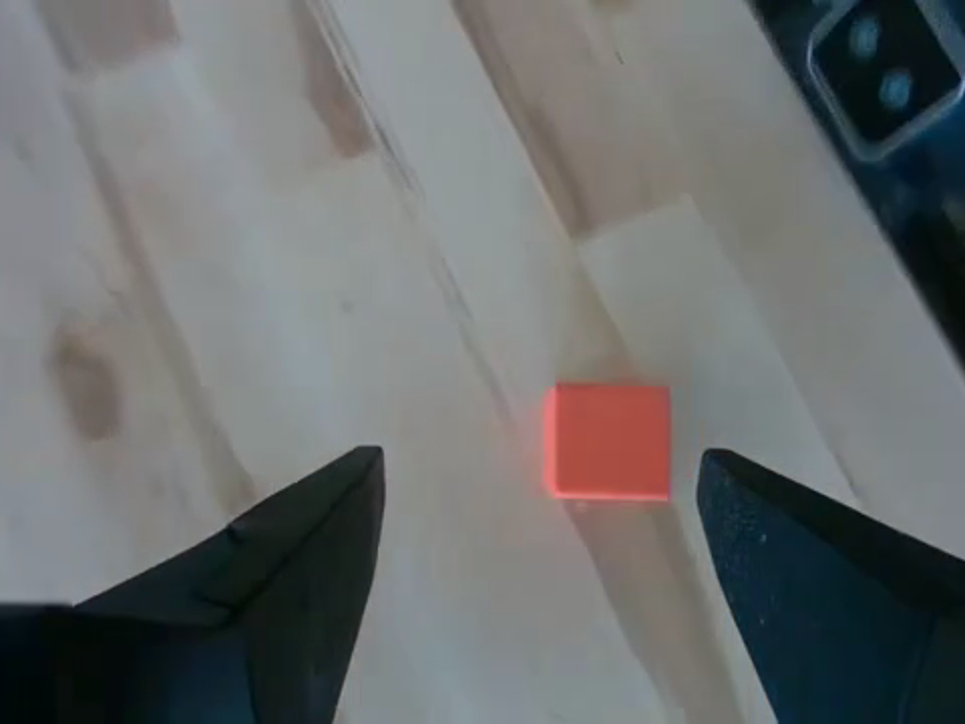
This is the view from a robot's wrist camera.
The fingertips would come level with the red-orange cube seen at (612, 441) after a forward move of 5.4 cm.
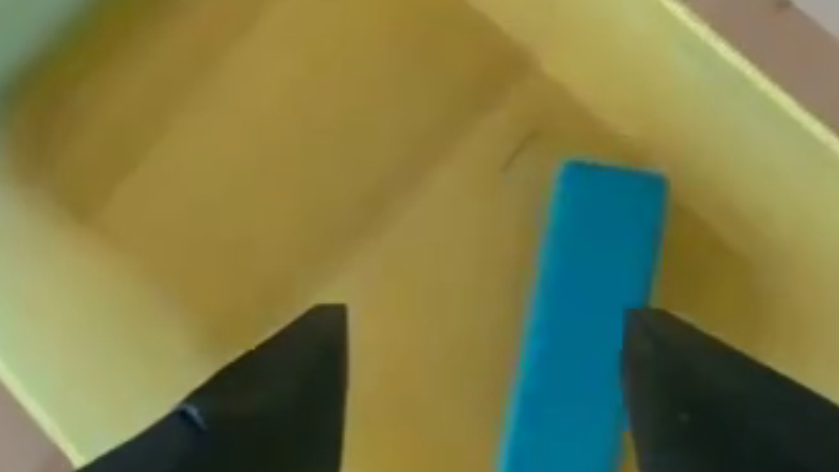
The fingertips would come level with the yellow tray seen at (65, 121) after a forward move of 10.9 cm.
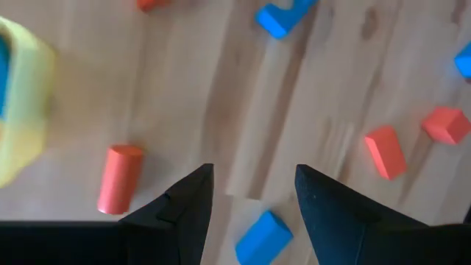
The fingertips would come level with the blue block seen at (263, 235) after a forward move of 10.6 cm.
